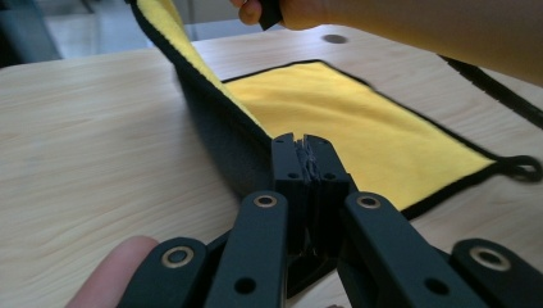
What's the depth to the spot at pixel (112,216) (cm)? Format: JSON
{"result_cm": 22.6}
Point to the cloth, then give the depth in cm. Format: JSON
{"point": [346, 122], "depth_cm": 33.4}
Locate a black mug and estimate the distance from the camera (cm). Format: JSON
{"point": null, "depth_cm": null}
